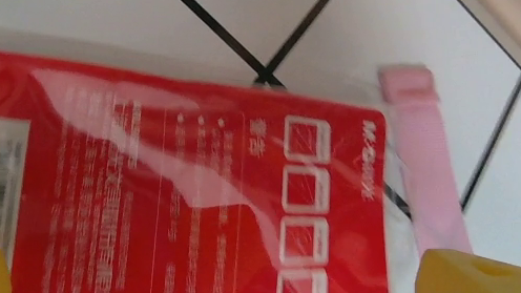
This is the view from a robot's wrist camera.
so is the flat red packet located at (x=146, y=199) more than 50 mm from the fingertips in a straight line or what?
Nope.

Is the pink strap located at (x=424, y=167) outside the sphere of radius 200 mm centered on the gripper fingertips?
Nope.

